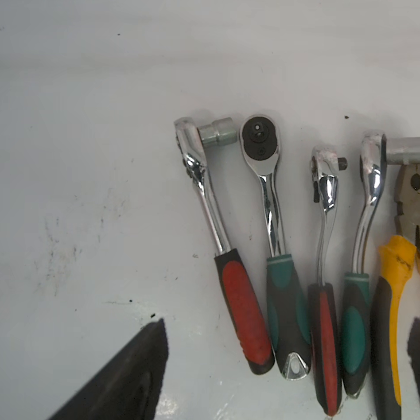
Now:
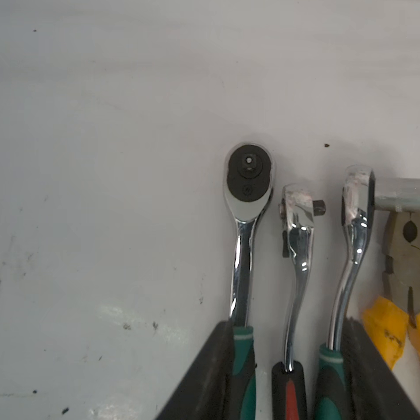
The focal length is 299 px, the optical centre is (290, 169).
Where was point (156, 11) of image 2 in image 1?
[208, 15]
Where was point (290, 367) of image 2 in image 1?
[323, 284]
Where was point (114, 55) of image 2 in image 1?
[177, 50]
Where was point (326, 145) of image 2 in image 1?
[346, 117]
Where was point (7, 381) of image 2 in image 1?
[111, 292]
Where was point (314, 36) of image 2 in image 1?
[334, 29]
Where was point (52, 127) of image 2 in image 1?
[134, 107]
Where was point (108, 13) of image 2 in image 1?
[171, 18]
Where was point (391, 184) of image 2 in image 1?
[399, 142]
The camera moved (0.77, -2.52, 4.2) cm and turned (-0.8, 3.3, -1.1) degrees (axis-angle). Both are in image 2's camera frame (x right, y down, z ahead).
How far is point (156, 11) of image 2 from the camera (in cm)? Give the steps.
Match in image 1: (208, 15)
Lens distortion: small, but non-square pixels can throw off triangulation
Depth by eye ≈ 18.0 cm
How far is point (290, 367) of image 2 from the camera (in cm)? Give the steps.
Match in image 1: (323, 284)
Lens distortion: small, but non-square pixels can throw off triangulation
Depth by eye ≈ 14.0 cm
